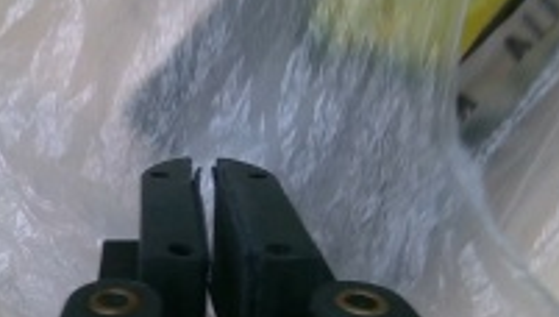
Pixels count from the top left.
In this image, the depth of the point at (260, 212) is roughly 9 cm.
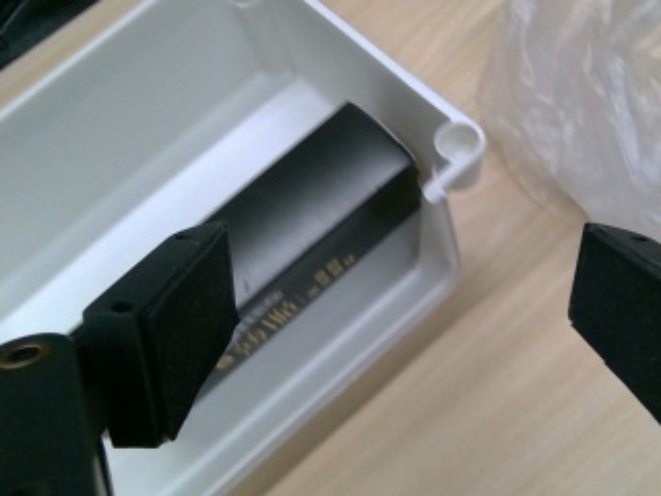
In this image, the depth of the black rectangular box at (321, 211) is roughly 21 cm.
